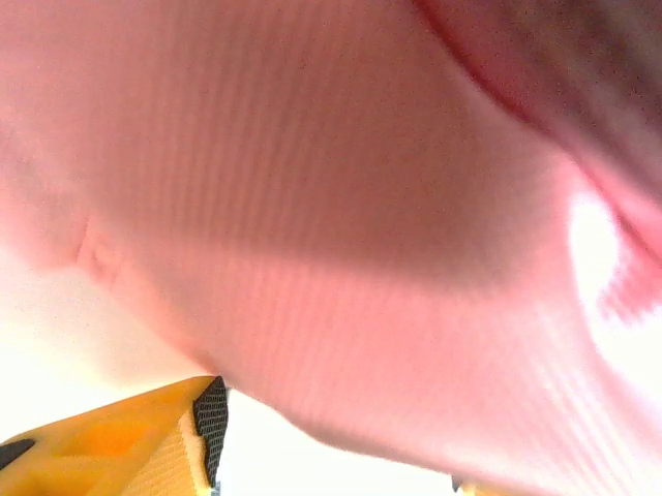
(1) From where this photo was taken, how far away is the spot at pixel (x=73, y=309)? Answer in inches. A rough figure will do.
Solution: 4 in
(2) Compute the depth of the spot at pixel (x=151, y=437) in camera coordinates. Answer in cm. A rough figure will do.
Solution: 7 cm
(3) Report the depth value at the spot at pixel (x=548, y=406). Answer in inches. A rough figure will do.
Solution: 3 in
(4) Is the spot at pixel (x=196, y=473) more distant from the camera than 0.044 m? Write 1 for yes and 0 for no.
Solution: 1
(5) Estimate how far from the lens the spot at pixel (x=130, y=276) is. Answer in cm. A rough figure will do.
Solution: 10 cm
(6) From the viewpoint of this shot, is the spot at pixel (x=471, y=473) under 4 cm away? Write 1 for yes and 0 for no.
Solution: 0
